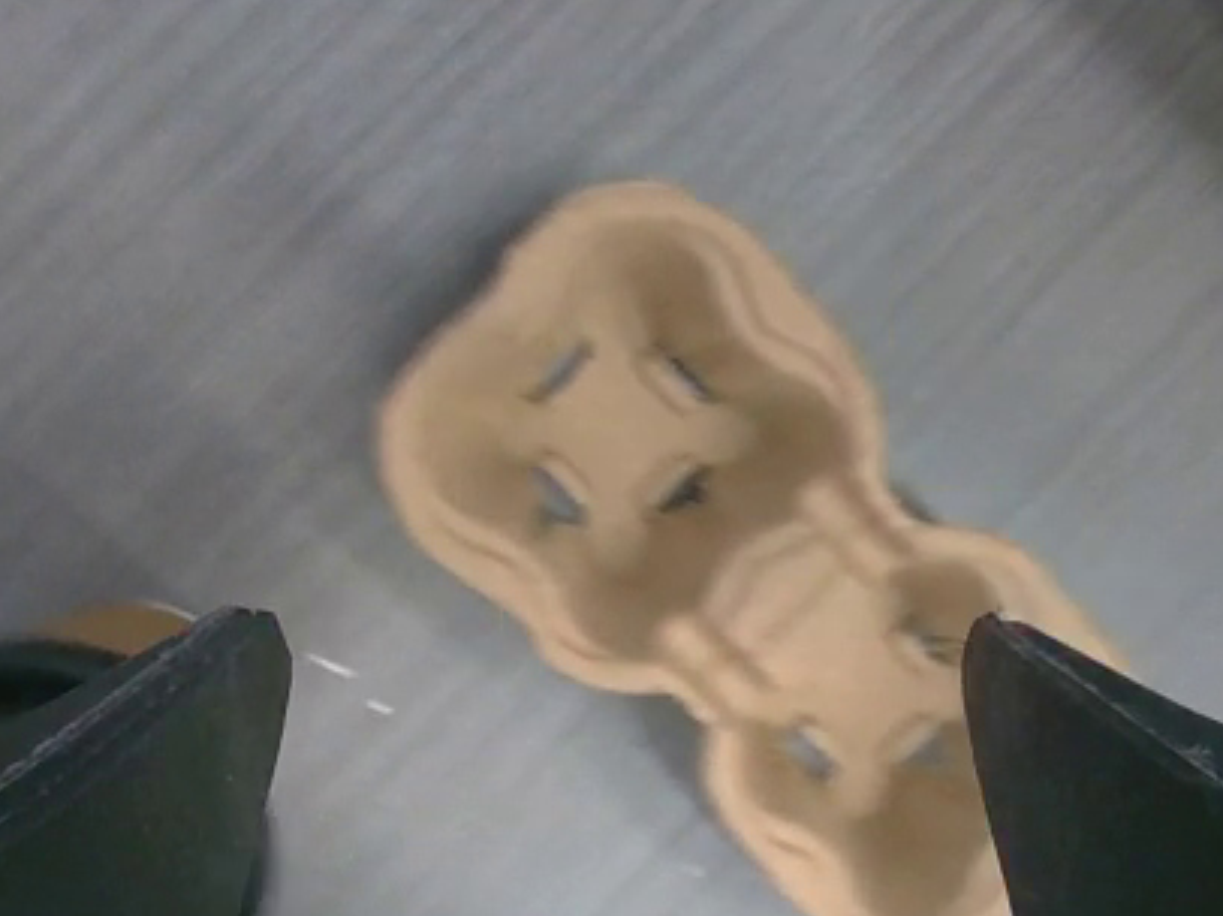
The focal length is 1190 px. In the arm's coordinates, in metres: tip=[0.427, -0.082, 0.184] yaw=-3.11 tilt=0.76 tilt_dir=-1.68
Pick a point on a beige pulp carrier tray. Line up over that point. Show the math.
Beige pulp carrier tray: at (631, 444)
Spot straight below the gripper: (548, 487)
Gap right in the image ≈ 0.022 m
Gap up in the image ≈ 0.011 m
Image right, in the arm's axes = (cos(yaw), sin(yaw)) = (cos(-3.11), sin(-3.11)) = (-1.000, -0.032)
Image up, in the arm's axes = (-sin(yaw), cos(yaw)) = (0.032, -1.000)
Move = gap right * image right + gap up * image up = 0.022 * (-1.000, -0.032) + 0.011 * (0.032, -1.000) = (-0.022, -0.012) m
Target = tip + move = (0.427, -0.082) + (-0.022, -0.012) = (0.405, -0.094) m
Length of the move = sqrt((-0.022)^2 + (-0.012)^2) = 0.025 m
Lined up before moving (within 0.02 m)? 0.025 >= 0.02, so no
